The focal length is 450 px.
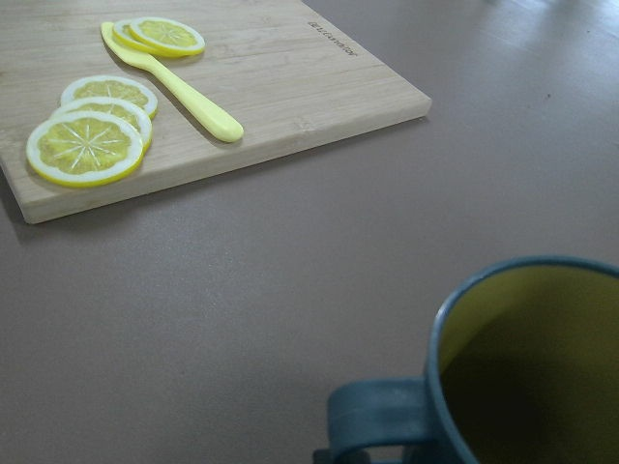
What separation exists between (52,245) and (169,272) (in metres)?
0.060

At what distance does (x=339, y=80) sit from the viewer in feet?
1.262

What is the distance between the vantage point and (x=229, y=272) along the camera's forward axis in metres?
0.244

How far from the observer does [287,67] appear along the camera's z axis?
0.381 m

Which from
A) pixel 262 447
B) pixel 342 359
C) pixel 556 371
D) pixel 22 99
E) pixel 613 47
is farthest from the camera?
pixel 613 47

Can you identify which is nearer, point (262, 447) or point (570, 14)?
point (262, 447)

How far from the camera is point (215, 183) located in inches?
11.33

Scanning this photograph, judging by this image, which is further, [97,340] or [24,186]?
[24,186]

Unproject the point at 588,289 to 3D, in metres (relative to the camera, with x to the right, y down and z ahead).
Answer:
(0.083, 0.016, 0.134)

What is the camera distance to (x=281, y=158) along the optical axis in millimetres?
321

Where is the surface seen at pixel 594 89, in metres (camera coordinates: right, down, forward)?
(0.352, -0.180, 0.555)

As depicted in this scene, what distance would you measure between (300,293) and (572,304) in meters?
0.137

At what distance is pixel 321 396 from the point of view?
20.8 cm

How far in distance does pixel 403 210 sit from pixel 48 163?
8.55 inches

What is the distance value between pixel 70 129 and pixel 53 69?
8.5cm

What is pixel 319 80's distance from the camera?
14.82 inches

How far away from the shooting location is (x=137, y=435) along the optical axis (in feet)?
0.589

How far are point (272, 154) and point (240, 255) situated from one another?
0.296 feet

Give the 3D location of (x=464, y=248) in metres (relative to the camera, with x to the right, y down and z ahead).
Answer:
(0.103, 0.009, 0.300)

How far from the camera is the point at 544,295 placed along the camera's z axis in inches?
5.45

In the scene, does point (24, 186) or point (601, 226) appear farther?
point (601, 226)

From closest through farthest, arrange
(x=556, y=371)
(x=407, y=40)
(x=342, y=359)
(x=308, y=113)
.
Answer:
(x=556, y=371) < (x=342, y=359) < (x=308, y=113) < (x=407, y=40)

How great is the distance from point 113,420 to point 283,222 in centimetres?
14.2
